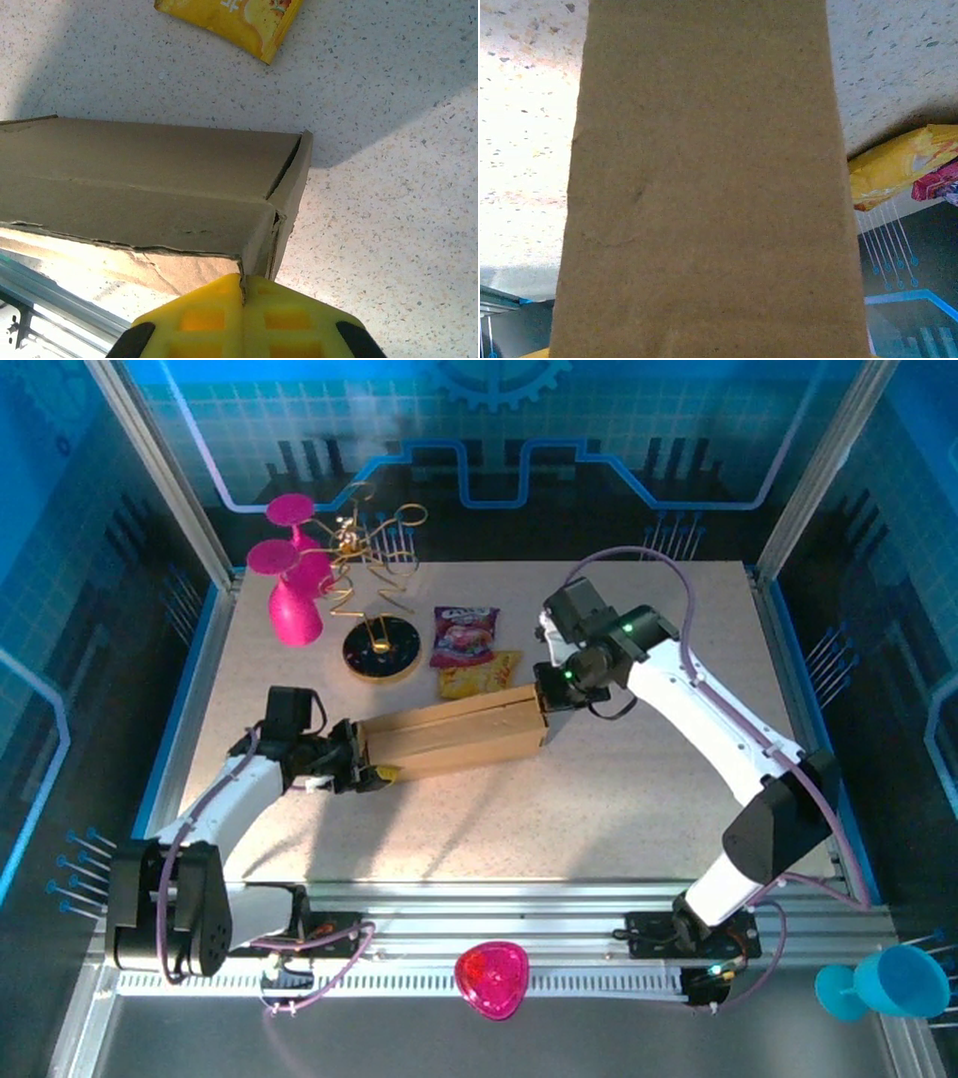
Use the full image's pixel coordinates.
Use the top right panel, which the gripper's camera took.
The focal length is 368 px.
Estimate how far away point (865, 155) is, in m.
0.257
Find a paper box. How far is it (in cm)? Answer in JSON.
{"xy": [700, 233], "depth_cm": 5.8}
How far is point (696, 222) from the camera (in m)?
0.059
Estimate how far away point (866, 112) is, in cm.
20.6
